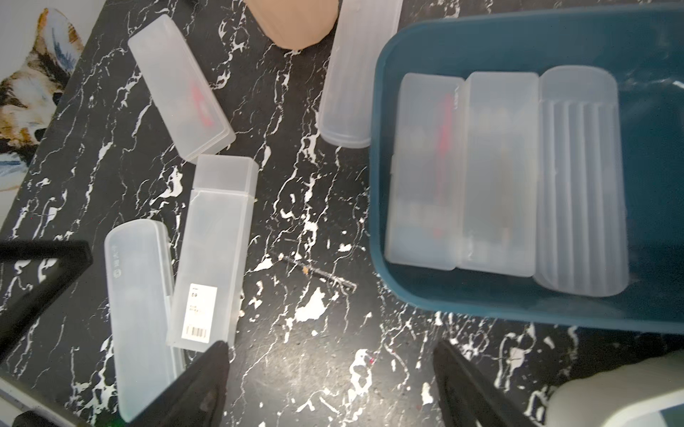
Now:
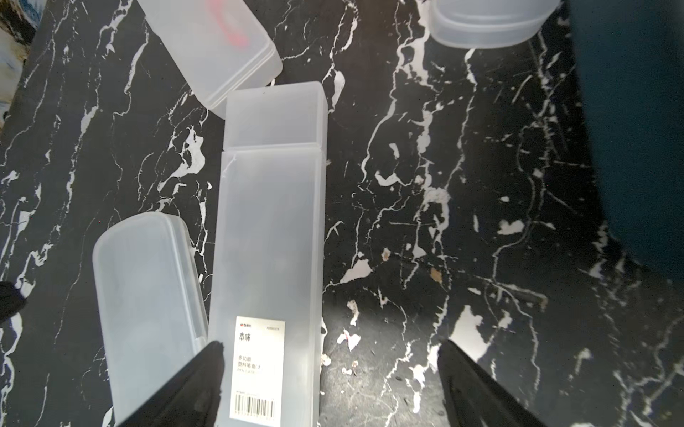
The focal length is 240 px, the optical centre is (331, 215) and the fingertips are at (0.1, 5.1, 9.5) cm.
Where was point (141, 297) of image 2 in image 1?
[134, 271]
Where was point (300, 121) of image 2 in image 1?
[237, 179]
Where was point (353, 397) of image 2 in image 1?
[254, 334]
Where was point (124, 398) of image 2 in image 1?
[119, 329]
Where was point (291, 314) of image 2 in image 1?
[223, 286]
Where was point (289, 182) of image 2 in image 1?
[228, 212]
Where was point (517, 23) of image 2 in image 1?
[358, 141]
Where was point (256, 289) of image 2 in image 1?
[204, 271]
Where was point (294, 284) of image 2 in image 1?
[227, 270]
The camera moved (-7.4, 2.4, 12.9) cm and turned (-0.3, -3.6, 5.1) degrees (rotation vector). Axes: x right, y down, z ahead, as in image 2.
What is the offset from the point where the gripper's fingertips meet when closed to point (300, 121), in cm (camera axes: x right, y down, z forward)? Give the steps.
In image 1: (237, 179)
Lens distortion: small
Without the rotation = (237, 179) rotated by (0.3, 3.6, -5.1) degrees = (251, 186)
Shift in y = 186 − 121 = 65 px
Pixels from centre = 186 − 215 = -29 px
Depth = (focal length × move down − pixels from centre × move ahead) / shift = (240 × 2.4 − (-29) × 12.9) / 65 = (576 − (-374.1)) / 65 = 950.1 / 65 = 14.6 cm
Right of the camera ≈ -1.9 cm
Down from the camera ≈ -5.3 cm
Offset = (right, down, depth) − fingertips = (-1.9, -5.3, 14.6) − (0.1, 5.1, 9.5) = (-2.0, -10.4, 5.1) cm
Would the fingertips close on that exact spot? no
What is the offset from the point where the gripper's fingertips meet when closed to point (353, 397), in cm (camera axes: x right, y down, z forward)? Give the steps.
In image 1: (254, 334)
Lens distortion: small
Without the rotation = (254, 334) rotated by (0.3, 3.6, -5.1) degrees = (281, 336)
Shift in x = 281 − 353 = -72 px
Pixels from centre = 281 − 331 = -50 px
Depth = (focal length × move right − pixels from centre × move ahead) / shift = (240 × (-7.4) − (-50) × 12.9) / (-72) = (-1776 − (-645)) / (-72) = -1131 / (-72) = 15.7 cm
Right of the camera ≈ 1.5 cm
Down from the camera ≈ 11.1 cm
Offset = (right, down, depth) − fingertips = (1.5, 11.1, 15.7) − (0.1, 5.1, 9.5) = (1.4, 6.0, 6.2) cm
Would the fingertips close on that exact spot? no
